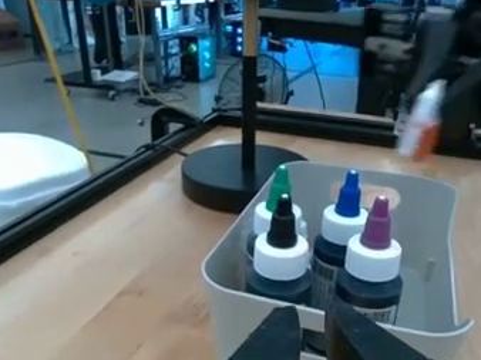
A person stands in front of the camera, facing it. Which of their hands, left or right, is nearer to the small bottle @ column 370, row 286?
left

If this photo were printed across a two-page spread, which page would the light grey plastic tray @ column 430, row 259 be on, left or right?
right

